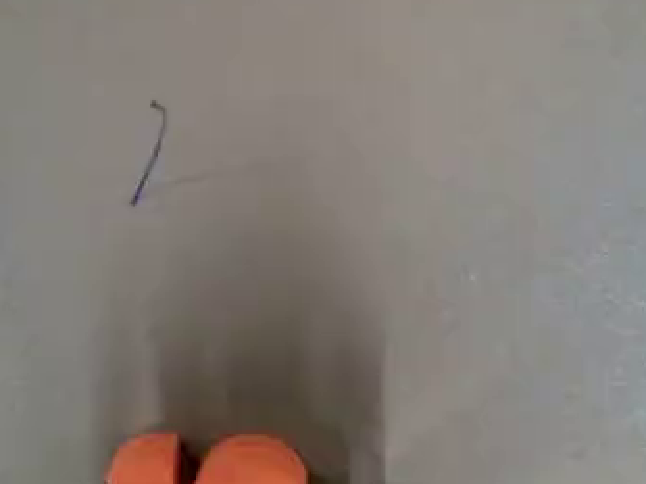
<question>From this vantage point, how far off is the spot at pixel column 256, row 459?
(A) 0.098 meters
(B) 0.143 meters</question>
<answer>B</answer>
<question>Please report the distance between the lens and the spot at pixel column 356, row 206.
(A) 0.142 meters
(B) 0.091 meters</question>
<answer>A</answer>
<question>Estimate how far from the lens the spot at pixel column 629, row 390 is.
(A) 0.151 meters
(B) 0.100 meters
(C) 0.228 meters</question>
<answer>A</answer>
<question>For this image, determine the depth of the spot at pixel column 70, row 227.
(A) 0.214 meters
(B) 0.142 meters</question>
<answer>B</answer>
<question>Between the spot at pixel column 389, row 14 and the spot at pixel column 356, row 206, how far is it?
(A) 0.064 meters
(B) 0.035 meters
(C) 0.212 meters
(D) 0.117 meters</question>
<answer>B</answer>
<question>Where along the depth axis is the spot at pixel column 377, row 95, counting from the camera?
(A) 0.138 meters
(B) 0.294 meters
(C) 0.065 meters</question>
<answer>A</answer>
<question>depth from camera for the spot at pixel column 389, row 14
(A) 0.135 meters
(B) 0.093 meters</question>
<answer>A</answer>
